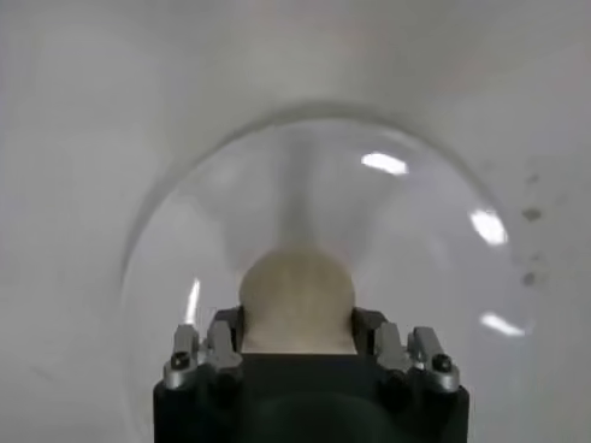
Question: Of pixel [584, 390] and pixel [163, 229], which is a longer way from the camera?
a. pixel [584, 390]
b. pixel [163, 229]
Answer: a. pixel [584, 390]

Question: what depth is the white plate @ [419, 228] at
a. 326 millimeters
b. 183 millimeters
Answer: a. 326 millimeters

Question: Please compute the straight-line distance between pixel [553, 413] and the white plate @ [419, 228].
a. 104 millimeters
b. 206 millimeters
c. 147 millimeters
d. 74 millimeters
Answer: b. 206 millimeters

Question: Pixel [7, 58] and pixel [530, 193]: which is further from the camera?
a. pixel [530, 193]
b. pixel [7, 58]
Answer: a. pixel [530, 193]

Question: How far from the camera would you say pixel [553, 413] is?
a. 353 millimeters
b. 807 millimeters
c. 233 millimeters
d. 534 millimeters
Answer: a. 353 millimeters

